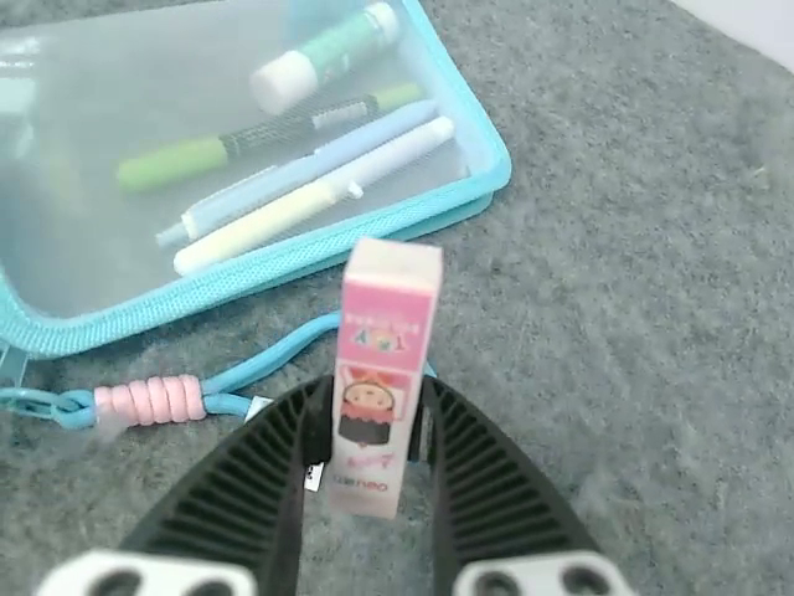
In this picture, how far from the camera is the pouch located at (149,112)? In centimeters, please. About 23.1 cm from the camera.
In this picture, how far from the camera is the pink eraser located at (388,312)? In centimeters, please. About 10.3 cm from the camera.
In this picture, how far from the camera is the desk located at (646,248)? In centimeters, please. About 27.7 cm from the camera.
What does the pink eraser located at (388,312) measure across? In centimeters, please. roughly 1.7 cm
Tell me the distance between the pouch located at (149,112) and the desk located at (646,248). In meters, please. They're about 0.235 m apart.
